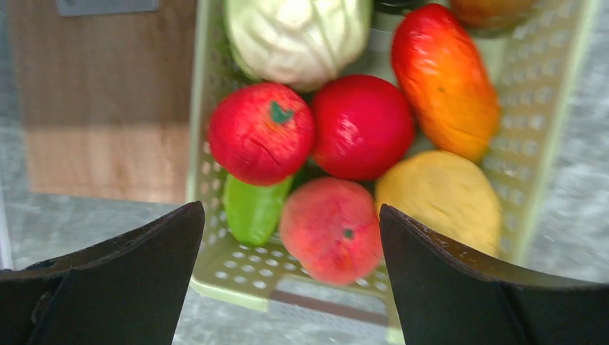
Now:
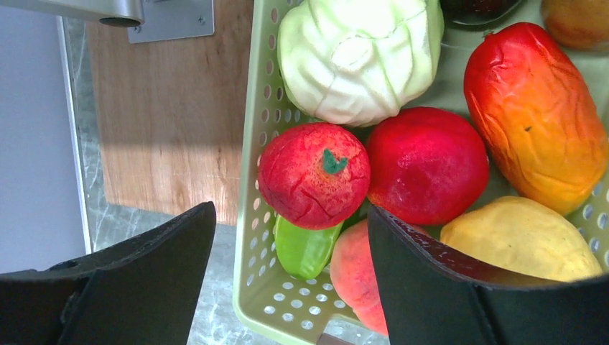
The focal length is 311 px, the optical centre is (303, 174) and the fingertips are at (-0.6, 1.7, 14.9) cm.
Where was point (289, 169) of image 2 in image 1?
[239, 120]
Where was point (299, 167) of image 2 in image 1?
[249, 117]
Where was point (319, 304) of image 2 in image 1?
[270, 267]
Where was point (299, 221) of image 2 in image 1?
[249, 173]
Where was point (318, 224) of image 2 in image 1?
[267, 175]
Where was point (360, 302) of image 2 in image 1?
[309, 251]
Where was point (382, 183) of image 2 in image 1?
[325, 139]
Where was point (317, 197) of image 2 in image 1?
[266, 145]
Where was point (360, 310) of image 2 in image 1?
[308, 261]
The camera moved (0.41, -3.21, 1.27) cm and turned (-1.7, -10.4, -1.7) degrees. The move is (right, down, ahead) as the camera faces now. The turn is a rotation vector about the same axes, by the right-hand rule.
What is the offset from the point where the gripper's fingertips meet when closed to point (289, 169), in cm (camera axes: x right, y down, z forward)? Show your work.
In image 1: (239, 120)
Lens distortion: small
With the camera's turn undone = (239, 120) rotated by (1.7, 10.4, 1.7) degrees = (298, 111)
Disparity in y = 111 − 169 = -58 px
Pixels from centre = 111 − 174 = -63 px
Depth = (focal length × move down − pixels from centre × move ahead) / disparity = (311 × (-3.21) − (-63) × 1.27) / (-58) = (-998.31 − (-80.01)) / (-58) = -918.3 / (-58) = 15.8 cm
Right of the camera = (x − centre x) × depth / focal length = (289 − 303) × 15.8 / 311 = -0.7 cm
Down from the camera = (y − centre y) × depth / focal length = (169 − 174) × 15.8 / 311 = -0.3 cm
From the fingertips = (right, down, depth) − fingertips = (-0.7, -0.3, 15.8) − (-0.6, 1.7, 14.9) = (-0.1, -2.0, 0.9) cm
Is that point where the fingertips would close? no
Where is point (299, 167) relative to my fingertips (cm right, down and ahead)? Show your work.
In image 1: (249, 117)
Lens distortion: small
With the camera's turn undone = (249, 117) rotated by (1.7, 10.4, 1.7) degrees = (308, 108)
Disparity in y = 108 − 167 = -59 px
Pixels from centre = 108 − 174 = -66 px
Depth = (focal length × move down − pixels from centre × move ahead) / disparity = (311 × (-3.21) − (-66) × 1.27) / (-59) = (-998.31 − (-83.82)) / (-59) = -914.49 / (-59) = 15.5 cm
Right of the camera = (x − centre x) × depth / focal length = (299 − 303) × 15.5 / 311 = -0.2 cm
Down from the camera = (y − centre y) × depth / focal length = (167 − 174) × 15.5 / 311 = -0.3 cm
From the fingertips = (right, down, depth) − fingertips = (-0.2, -0.3, 15.5) − (-0.6, 1.7, 14.9) = (0.4, -2.0, 0.6) cm
Is that point where the fingertips would close? no
